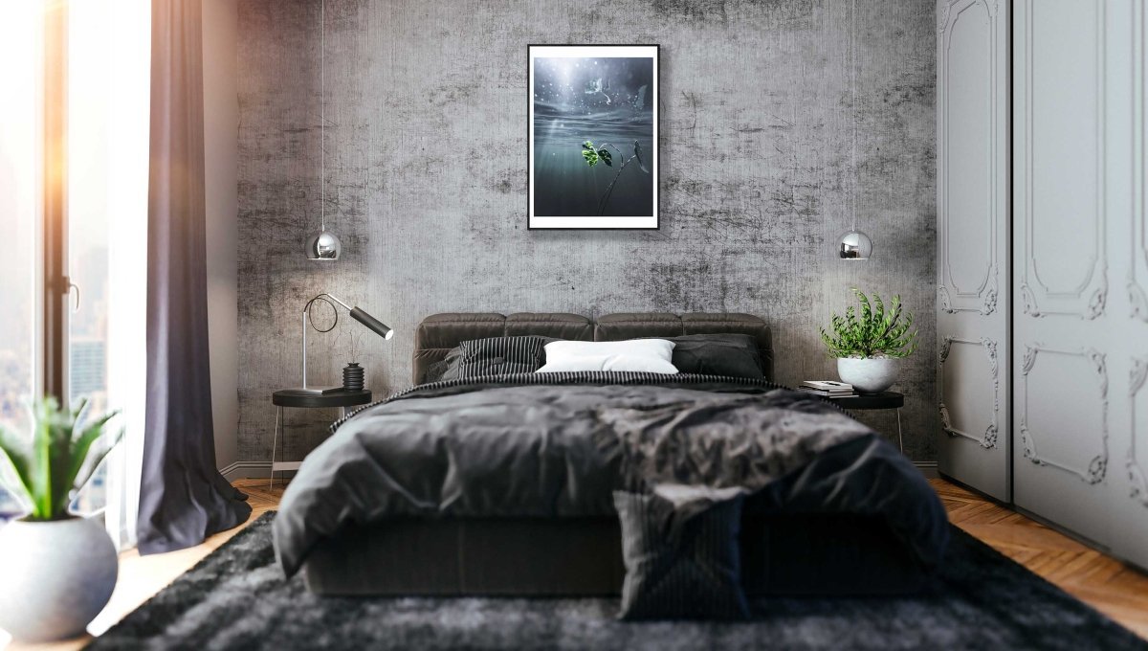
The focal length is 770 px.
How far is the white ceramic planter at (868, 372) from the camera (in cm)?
403.9
